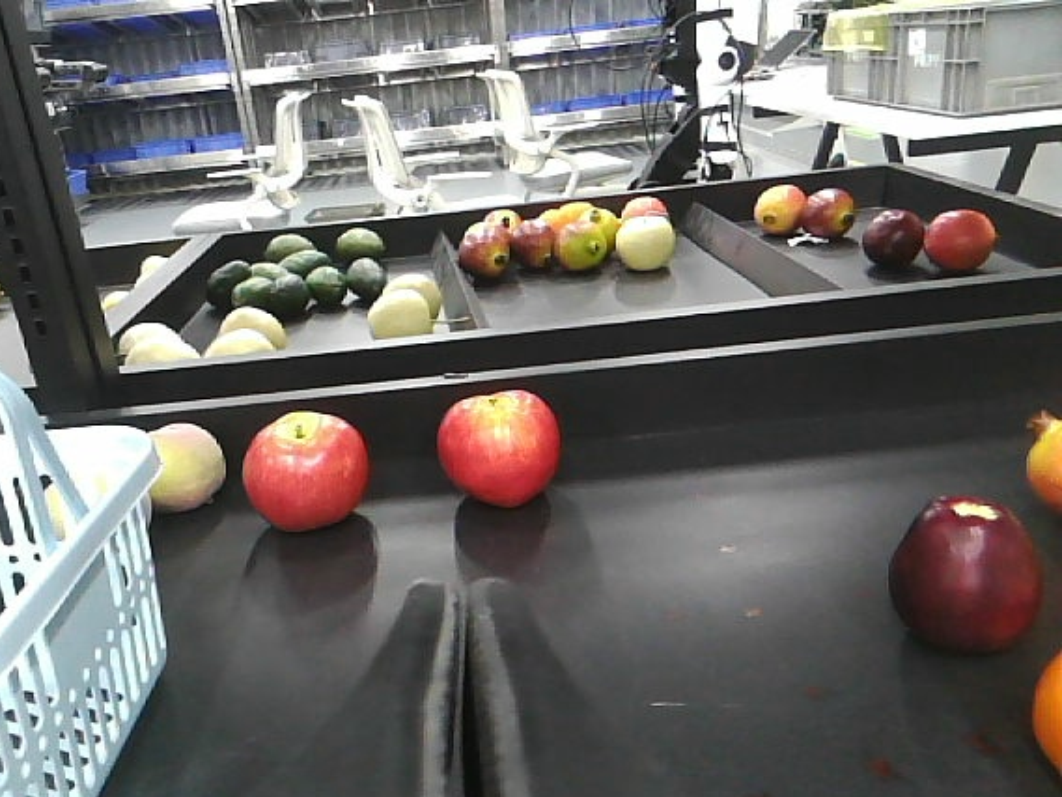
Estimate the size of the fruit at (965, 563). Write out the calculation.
Physical size ≈ 8.4 cm
Edge pixels: (965, 497), (965, 652)
Size in pixels = 652 - 497 = 155 px
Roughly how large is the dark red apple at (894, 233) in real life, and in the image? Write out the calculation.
Physical size ≈ 7.4 cm
Edge pixels: (894, 209), (894, 267)
Size in pixels = 267 - 209 = 58 px
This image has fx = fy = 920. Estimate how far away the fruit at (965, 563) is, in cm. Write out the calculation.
Depth = focal length * physical size / size in pixels = 920 * 8.4 / 155 = 49.9 cm
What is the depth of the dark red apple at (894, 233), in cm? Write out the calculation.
Depth = focal length * physical size / size in pixels = 920 * 7.4 / 58 = 117.4 cm
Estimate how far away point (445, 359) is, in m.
0.930
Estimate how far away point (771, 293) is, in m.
1.178
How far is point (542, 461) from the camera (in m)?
0.719
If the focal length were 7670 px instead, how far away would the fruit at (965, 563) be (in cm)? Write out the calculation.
Depth = focal length * physical size / size in pixels = 7670 * 8.4 / 155 = 415.7 cm
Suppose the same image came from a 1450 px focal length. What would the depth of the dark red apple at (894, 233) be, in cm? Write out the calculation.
Depth = focal length * physical size / size in pixels = 1450 * 7.4 / 58 = 185.0 cm
